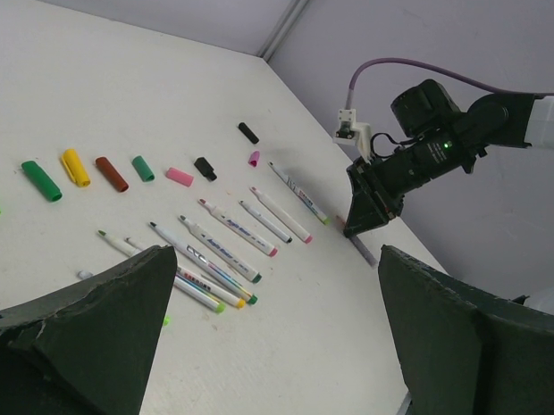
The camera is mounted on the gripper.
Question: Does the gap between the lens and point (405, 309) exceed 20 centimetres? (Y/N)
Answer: N

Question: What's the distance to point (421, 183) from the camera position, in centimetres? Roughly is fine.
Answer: 48

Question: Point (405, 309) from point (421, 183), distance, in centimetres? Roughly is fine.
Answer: 40

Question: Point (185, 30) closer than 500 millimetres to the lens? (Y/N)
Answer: N

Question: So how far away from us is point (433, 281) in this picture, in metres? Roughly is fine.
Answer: 0.10

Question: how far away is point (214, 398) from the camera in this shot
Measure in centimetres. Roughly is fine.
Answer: 28

